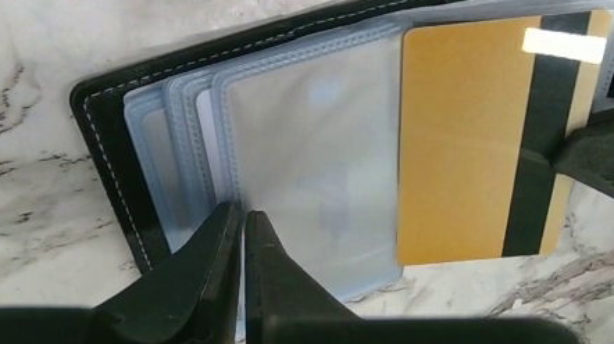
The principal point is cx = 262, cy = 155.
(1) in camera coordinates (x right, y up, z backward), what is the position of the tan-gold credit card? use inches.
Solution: (2.6, 0.7, -6.0)
